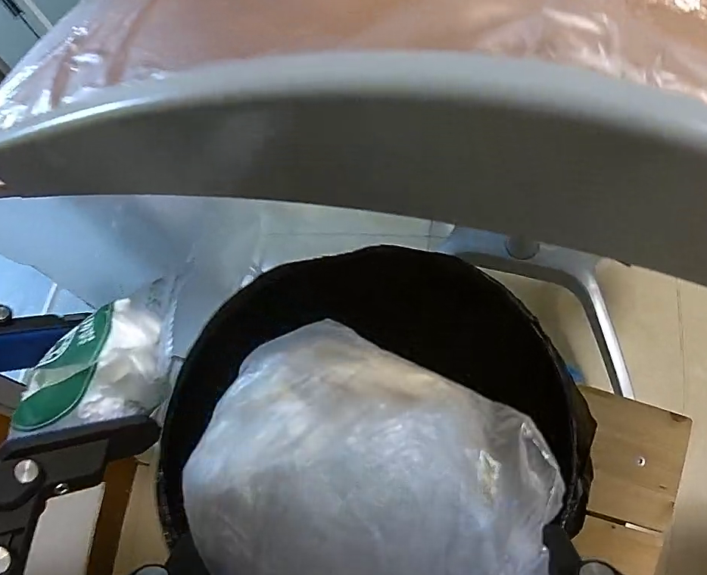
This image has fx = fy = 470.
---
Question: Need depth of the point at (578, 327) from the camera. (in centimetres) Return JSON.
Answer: {"estimate_cm": 84.2}

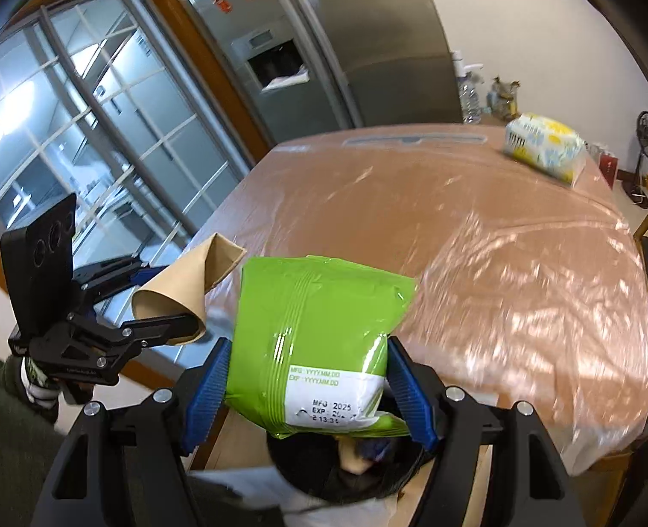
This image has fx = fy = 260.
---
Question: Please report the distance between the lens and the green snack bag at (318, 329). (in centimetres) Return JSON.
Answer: {"estimate_cm": 9.6}

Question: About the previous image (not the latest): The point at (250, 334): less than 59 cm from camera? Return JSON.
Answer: {"estimate": true}

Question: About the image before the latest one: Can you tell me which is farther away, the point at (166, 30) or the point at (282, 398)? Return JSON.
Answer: {"estimate": "point at (166, 30)"}

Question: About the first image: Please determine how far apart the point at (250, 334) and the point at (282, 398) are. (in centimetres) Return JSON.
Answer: {"estimate_cm": 21.2}

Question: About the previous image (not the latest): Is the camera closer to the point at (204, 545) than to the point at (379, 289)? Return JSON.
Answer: {"estimate": true}

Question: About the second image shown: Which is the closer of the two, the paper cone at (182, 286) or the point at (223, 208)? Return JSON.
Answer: {"estimate": "paper cone at (182, 286)"}

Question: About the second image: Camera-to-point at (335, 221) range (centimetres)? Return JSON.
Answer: {"estimate_cm": 32.9}

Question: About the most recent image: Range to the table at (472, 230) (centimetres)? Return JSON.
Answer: {"estimate_cm": 24.4}

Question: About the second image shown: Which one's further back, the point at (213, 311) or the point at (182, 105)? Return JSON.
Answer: {"estimate": "point at (182, 105)"}

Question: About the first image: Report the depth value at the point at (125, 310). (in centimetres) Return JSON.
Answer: {"estimate_cm": 13.4}

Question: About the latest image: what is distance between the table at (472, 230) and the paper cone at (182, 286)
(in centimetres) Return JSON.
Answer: {"estimate_cm": 26.5}

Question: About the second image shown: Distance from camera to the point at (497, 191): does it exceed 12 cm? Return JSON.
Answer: {"estimate": true}

